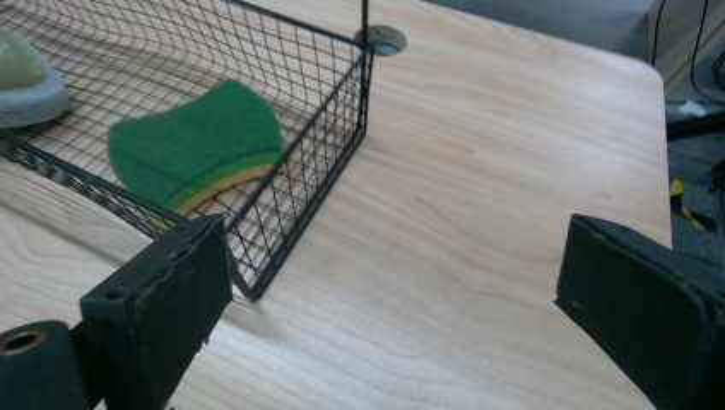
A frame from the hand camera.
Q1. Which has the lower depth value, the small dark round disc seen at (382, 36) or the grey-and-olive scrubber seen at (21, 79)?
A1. The grey-and-olive scrubber is in front.

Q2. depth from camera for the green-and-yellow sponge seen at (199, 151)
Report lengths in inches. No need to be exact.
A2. 9 inches or so.

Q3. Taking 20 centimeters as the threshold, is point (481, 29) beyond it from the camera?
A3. Yes.

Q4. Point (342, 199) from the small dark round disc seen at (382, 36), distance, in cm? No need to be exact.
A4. Roughly 19 centimeters.

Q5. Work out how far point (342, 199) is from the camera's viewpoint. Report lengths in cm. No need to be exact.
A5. It's about 24 centimeters away.

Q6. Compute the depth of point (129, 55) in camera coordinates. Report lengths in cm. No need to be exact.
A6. Around 31 centimeters.

